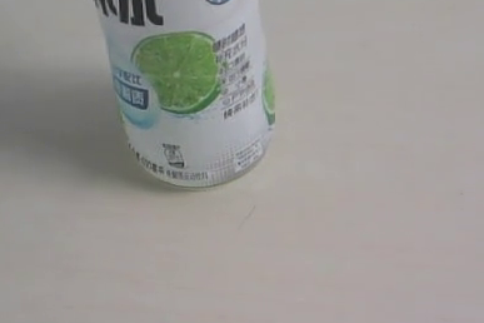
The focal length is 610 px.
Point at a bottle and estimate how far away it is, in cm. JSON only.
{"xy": [184, 30], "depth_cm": 21.2}
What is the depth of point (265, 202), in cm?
28.1
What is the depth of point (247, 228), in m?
0.274
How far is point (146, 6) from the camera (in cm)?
20.3
